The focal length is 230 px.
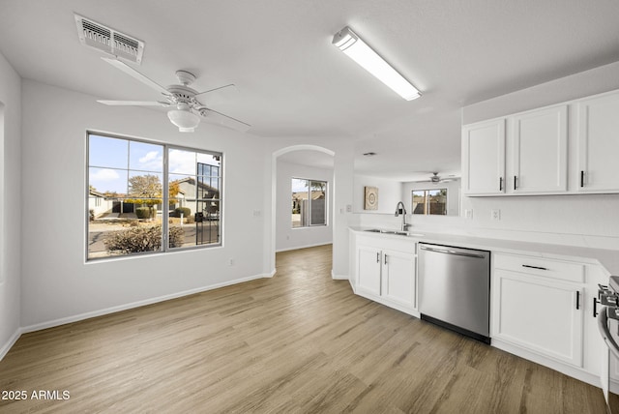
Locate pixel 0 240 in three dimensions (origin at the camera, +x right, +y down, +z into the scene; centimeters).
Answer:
(-273, 29, 204)

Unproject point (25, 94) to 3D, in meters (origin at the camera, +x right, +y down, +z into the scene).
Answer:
(-2.92, -1.16, 2.38)

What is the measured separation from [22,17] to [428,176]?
10.5 metres

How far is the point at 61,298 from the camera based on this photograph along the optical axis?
8.48 ft

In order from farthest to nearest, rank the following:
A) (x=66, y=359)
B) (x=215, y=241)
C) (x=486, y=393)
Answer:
(x=215, y=241), (x=66, y=359), (x=486, y=393)

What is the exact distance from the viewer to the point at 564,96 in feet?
7.34

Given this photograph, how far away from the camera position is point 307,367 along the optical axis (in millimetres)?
1934

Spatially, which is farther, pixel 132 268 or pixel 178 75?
pixel 132 268

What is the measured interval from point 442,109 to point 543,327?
2543 mm

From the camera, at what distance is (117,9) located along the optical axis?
58.6 inches

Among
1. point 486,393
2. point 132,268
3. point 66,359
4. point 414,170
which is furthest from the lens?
point 414,170

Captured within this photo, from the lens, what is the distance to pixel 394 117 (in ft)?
10.9

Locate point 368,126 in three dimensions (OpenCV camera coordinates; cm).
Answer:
(95, -129, 370)

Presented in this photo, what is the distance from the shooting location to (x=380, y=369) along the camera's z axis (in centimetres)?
191

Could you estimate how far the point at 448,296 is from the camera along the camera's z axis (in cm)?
246

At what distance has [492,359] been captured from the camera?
204 centimetres

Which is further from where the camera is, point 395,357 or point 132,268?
point 132,268

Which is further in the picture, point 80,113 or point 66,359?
point 80,113

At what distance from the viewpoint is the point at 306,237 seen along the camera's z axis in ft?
24.4

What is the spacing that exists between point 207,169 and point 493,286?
13.2 ft

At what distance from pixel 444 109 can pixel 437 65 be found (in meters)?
1.15

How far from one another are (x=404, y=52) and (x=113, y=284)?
13.3 feet

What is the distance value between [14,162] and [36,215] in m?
0.56
